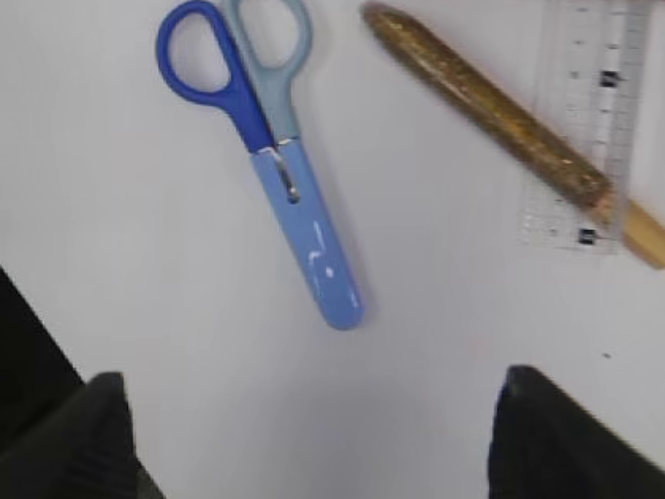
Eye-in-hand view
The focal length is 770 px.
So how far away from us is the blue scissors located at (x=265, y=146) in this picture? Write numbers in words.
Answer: two hundred sixty-two millimetres
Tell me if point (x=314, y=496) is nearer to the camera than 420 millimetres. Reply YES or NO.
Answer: YES
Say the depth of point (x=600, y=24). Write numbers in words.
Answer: two hundred forty-nine millimetres
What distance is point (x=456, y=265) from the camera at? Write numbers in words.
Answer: two hundred seventy-four millimetres
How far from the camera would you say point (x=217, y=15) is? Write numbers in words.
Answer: two hundred sixty millimetres
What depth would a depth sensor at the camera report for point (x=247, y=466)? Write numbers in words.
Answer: two hundred ninety-one millimetres
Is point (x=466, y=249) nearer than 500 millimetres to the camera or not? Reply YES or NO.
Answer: YES
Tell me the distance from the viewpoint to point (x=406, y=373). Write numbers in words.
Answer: two hundred eighty-two millimetres
